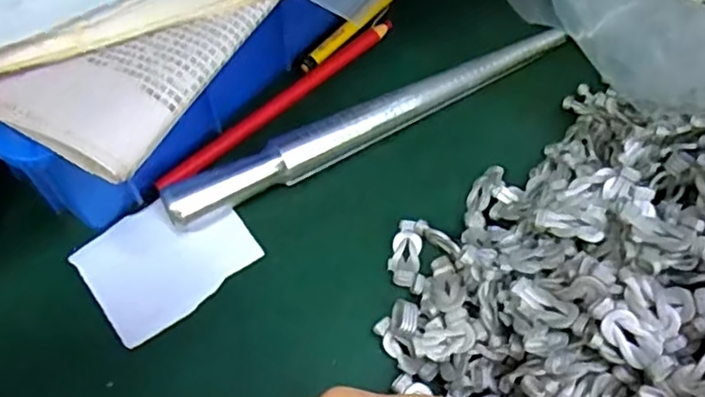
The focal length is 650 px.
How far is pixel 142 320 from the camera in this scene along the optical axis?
299mm

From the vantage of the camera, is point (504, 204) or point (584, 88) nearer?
point (504, 204)

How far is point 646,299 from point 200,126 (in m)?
0.217

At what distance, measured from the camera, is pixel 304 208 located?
33.1 centimetres

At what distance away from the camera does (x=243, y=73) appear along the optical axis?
0.331 metres

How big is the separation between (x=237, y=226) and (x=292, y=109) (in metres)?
0.079

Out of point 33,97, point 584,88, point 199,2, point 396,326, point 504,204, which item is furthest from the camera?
point 584,88

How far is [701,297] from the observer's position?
0.790 feet

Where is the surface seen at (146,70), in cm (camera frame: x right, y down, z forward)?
(-7.6, -4.8, 24.2)

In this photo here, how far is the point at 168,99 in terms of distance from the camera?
0.781 ft

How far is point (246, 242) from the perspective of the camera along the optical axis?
1.042 ft

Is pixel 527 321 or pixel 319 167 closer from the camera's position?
pixel 527 321

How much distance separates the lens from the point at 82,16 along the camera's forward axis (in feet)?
0.823

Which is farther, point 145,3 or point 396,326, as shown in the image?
point 396,326

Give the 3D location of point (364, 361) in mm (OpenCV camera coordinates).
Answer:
(6, 73, 293)

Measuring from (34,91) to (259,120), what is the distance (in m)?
0.131

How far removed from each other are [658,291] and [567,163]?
0.294 feet

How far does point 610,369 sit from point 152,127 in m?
0.194

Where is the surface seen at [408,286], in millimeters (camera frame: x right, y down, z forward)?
(26, 41, 307)

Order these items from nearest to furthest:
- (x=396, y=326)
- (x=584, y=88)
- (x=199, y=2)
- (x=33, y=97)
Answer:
(x=33, y=97) < (x=199, y=2) < (x=396, y=326) < (x=584, y=88)

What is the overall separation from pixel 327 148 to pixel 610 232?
0.139 m

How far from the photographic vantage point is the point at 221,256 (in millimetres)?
314

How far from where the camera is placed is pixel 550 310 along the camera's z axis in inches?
10.47
